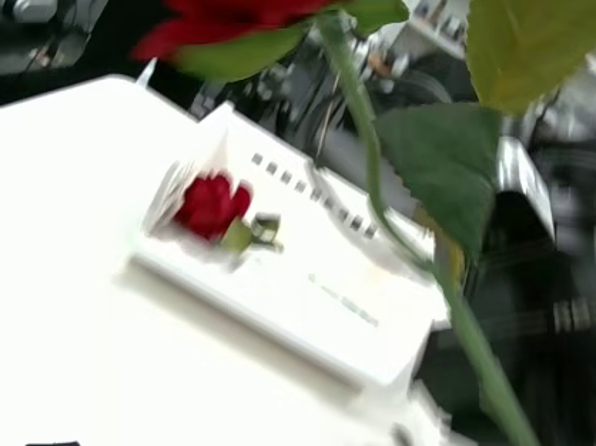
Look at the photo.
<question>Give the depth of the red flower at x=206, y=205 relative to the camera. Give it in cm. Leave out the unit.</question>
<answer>67.6</answer>
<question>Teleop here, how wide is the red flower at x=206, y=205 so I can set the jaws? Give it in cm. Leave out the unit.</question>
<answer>7.2</answer>
